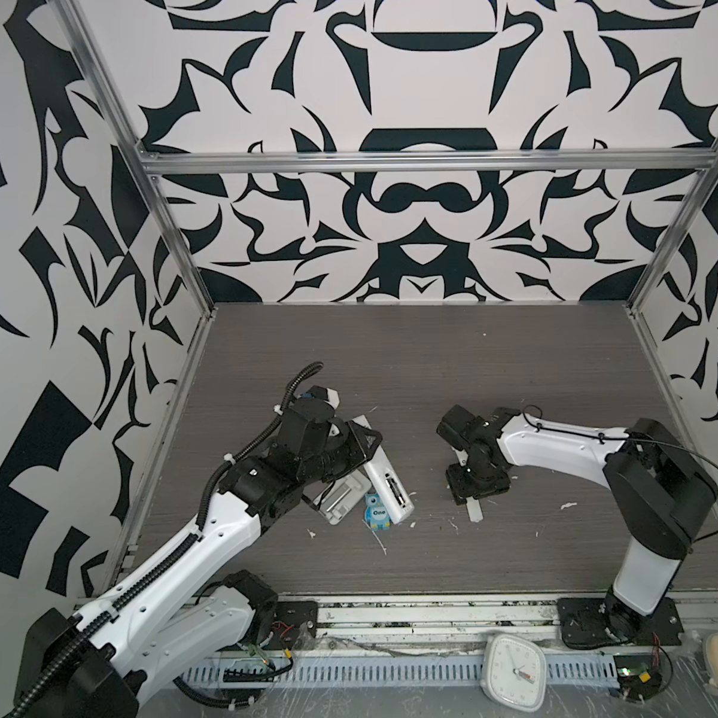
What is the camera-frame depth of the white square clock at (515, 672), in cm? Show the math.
Opposite edges: (483, 667), (547, 678)
True size: about 9.8 cm
Size in the image = sqrt((547 - 483)^2 + (678 - 667)^2) = 65 px
Focal length: about 450 px
Depth = focal length * true size / size in the image = 450 * 9.8 / 65 = 67.8 cm
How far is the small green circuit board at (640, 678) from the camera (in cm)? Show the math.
Opposite edges: (618, 678), (662, 678)
True size: about 6.6 cm
Size in the image = 662 - 618 = 44 px
Depth = focal length * true size / size in the image = 450 * 6.6 / 44 = 67.5 cm
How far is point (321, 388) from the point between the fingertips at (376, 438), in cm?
13.2
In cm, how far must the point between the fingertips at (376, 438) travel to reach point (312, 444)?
20.2
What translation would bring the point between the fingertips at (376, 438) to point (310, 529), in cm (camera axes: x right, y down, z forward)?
-12.8, 18.5, 6.9
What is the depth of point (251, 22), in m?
0.77
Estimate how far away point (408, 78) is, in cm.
84.0
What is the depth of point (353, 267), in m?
1.19
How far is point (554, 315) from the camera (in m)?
1.27
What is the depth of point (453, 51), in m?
0.81
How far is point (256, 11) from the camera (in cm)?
76.1
